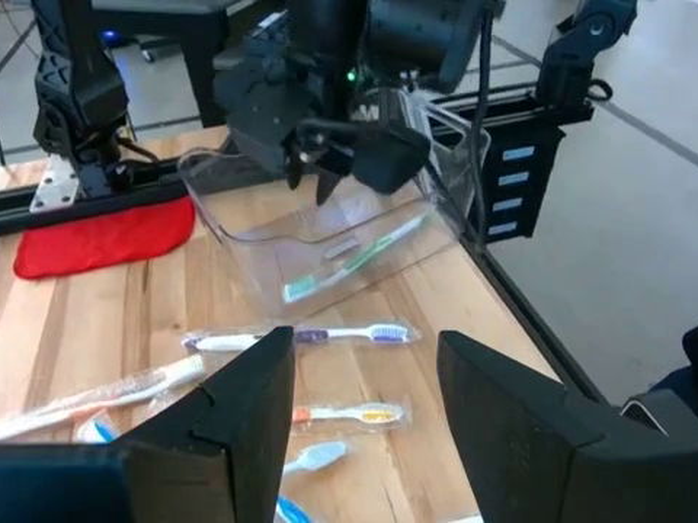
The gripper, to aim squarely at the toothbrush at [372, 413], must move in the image down.
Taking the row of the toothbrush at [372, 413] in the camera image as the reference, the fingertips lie above it.
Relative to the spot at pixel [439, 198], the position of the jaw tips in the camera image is lower.
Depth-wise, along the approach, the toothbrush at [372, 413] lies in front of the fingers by 18.5 cm.
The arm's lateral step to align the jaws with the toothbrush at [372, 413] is 2.4 cm to the right.
